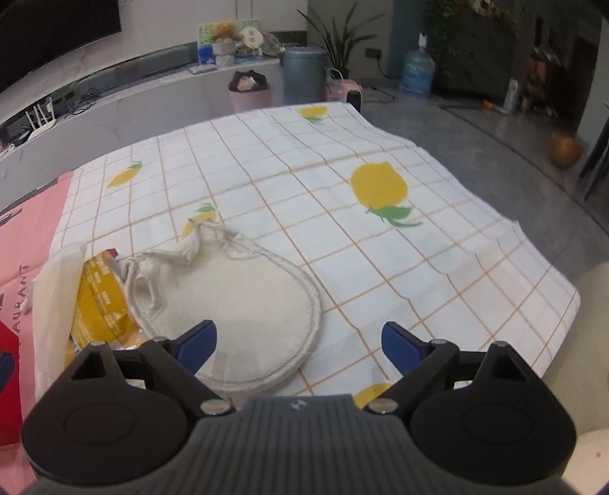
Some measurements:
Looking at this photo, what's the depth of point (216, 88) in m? Approx. 1.32 m
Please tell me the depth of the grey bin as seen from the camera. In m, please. Approx. 1.28 m
